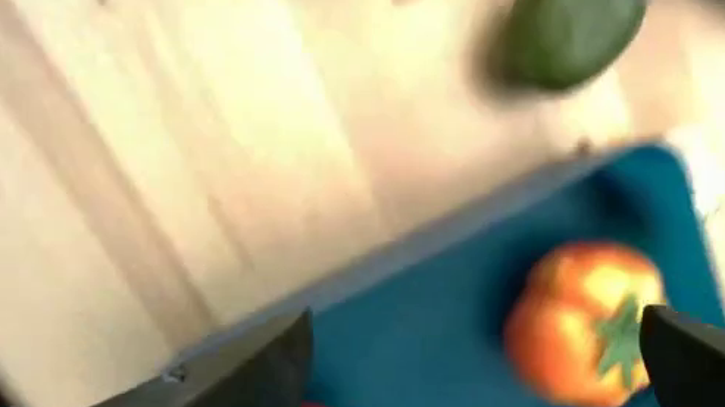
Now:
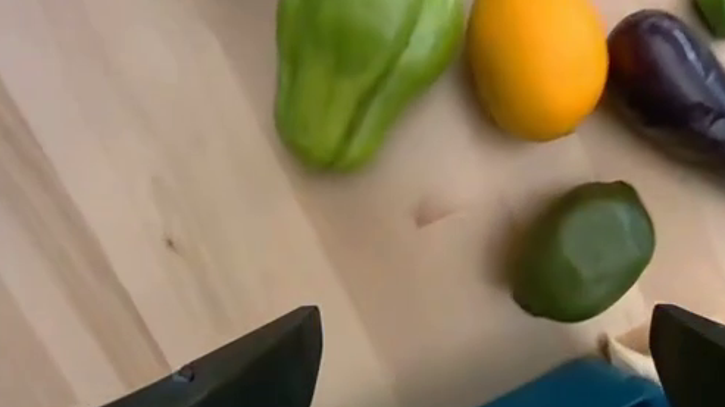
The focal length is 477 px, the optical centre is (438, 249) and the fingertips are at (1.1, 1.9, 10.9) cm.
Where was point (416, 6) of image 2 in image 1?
out of view
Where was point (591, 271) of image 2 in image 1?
[591, 16]
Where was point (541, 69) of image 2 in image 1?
out of view
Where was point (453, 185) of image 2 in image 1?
out of view
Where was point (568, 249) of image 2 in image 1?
out of view
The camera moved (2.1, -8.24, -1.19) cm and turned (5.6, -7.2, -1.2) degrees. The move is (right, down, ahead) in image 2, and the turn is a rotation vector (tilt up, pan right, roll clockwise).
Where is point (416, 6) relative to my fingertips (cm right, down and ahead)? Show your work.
In image 1: out of view, so can't triangulate
Depth ≈ 17.6 cm
Right of the camera = (x − centre x) × depth ÷ focal length = (416 − 438) × 17.6 ÷ 477 = -0.8 cm
Down from the camera = (y − centre y) × depth ÷ focal length = (6 − 249) × 17.6 ÷ 477 = -9.0 cm
Offset = (right, down, depth) − fingertips = (-0.8, -9.0, 17.6) − (1.1, 1.9, 10.9) = (-1.9, -10.9, 6.7) cm
Would closing now pinch that exact spot? no
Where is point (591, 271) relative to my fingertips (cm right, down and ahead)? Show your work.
In image 1: (591, 16)
Lens distortion: small
Corrected for the turn = (591, 16) rotated by (-5.6, 7.2, 1.2) degrees = (657, 65)
Parallax in y = 65 − 271 = -206 px
Pixels from centre = 65 − 249 = -184 px
Depth = (focal length × move down − pixels from centre × move ahead) ÷ parallax = (477 × (-8.24) − (-184) × (-1.19)) ÷ (-206) = (-3930.48 − 218.96) ÷ (-206) = -4149.44 ÷ (-206) = 20.1 cm
Right of the camera = (x − centre x) × depth ÷ focal length = (591 − 438) × 20.1 ÷ 477 = 6.4 cm
Down from the camera = (y − centre y) × depth ÷ focal length = (271 − 249) × 20.1 ÷ 477 = 0.9 cm
Offset = (right, down, depth) − fingertips = (6.4, 0.9, 20.1) − (1.1, 1.9, 10.9) = (5.3, -1.0, 9.2) cm
Would closing now pinch that exact spot? no
